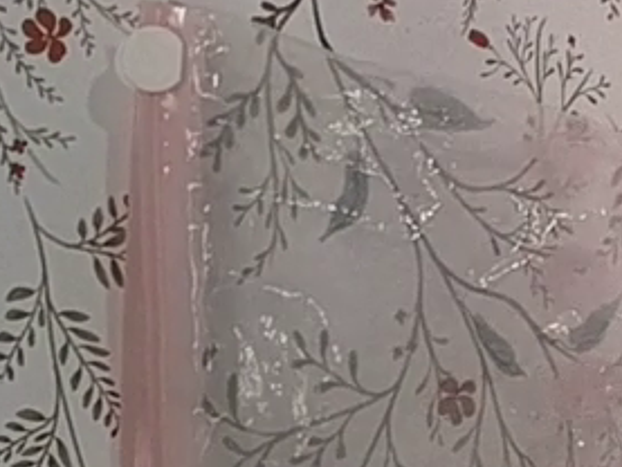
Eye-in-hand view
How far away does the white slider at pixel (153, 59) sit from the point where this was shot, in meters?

It's about 0.186m away.

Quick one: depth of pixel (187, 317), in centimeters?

20.1cm.

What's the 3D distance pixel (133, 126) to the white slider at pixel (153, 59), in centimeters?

Best guess: 2.0cm.

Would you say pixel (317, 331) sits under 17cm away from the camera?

no

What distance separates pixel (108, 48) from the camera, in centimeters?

Around 19.5cm.

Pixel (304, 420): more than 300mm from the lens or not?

no

